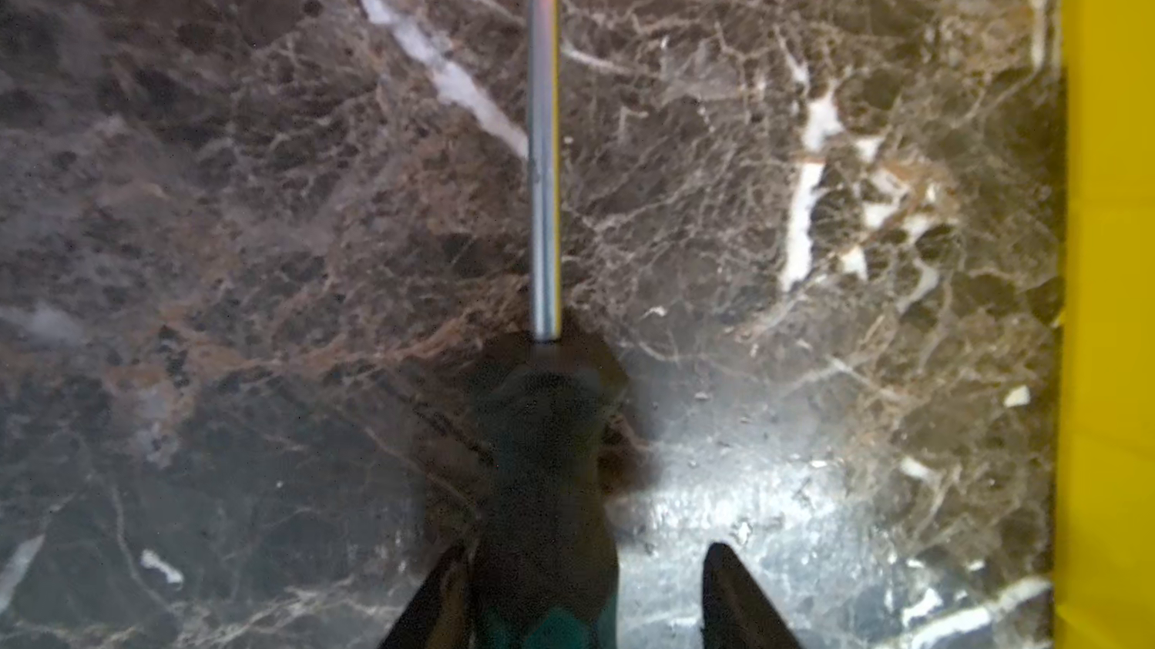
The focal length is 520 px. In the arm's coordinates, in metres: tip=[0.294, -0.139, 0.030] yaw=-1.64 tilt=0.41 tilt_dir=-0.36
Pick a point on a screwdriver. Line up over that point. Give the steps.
Screwdriver: at (539, 549)
Spot straight below the gripper: (591, 574)
Gap right in the image ~ -0.009 m
Gap up in the image ~ 0.007 m
Image right, in the arm's axes = (cos(yaw), sin(yaw)) = (cos(-1.64), sin(-1.64)) = (-0.069, -0.998)
Image up, in the arm's axes = (-sin(yaw), cos(yaw)) = (0.998, -0.069)
Move = gap right * image right + gap up * image up = -0.009 * (-0.069, -0.998) + 0.007 * (0.998, -0.069) = (0.008, 0.008) m
Target = tip + move = (0.294, -0.139) + (0.008, 0.008) = (0.302, -0.131) m
Length of the move = sqrt(0.008**2 + 0.008**2) = 0.011 m
Already lined up (within 0.02 m)? 0.011 < 0.02, so yes
